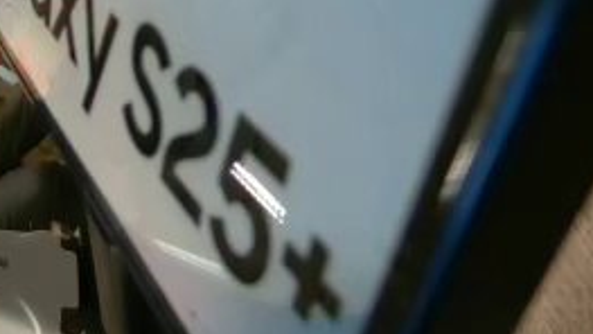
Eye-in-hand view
Query: Please compare the surface at (x=7, y=276) and the surface at (x=316, y=229) and say which is nearer to the camera.
Result: That would be the surface at (x=316, y=229).
Query: Please compare the surface at (x=28, y=37) and the surface at (x=30, y=152) and say which is nearer to the camera.
Result: That would be the surface at (x=28, y=37).
Query: Please report the distance between the lens and the surface at (x=244, y=82). Answer in centimetres.
Result: Estimated at 3.6 centimeters.
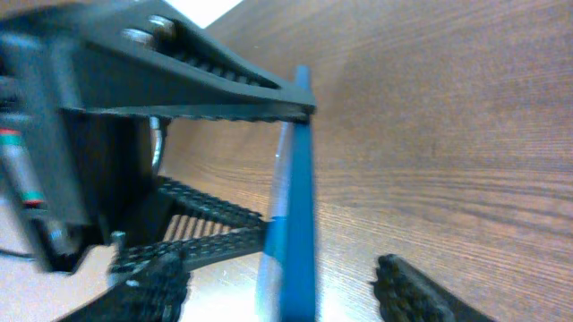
Query: Please compare the surface at (x=120, y=235) and the surface at (x=409, y=24) and say which is nearer to the camera.
Result: That would be the surface at (x=120, y=235).
Query: Please compare the surface at (x=234, y=24) and the surface at (x=196, y=213) and say which is nearer to the camera.
Result: That would be the surface at (x=196, y=213).
Query: Please report the distance between the lens and the surface at (x=12, y=105). Answer in centimetres.
Result: Estimated at 8.0 centimeters.
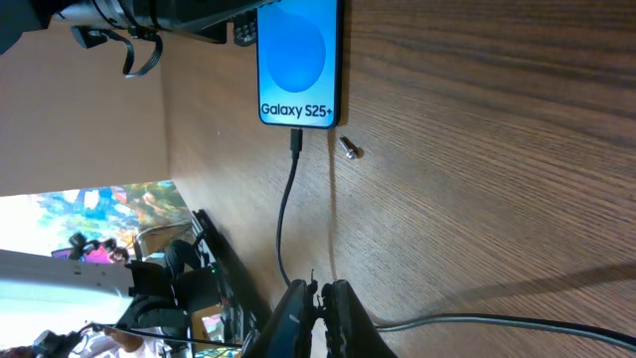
Query: Please compare the surface at (x=620, y=23) and the surface at (x=73, y=104) and say which is nearer to the camera.
Result: That would be the surface at (x=620, y=23).
Query: Please compare the surface at (x=112, y=118) and the surface at (x=171, y=272) and say which is nearer to the camera.
Result: That would be the surface at (x=171, y=272).
Query: Please report the distance between the lens and the surface at (x=112, y=165). Answer in centimetres.
Result: Estimated at 85.9 centimeters.
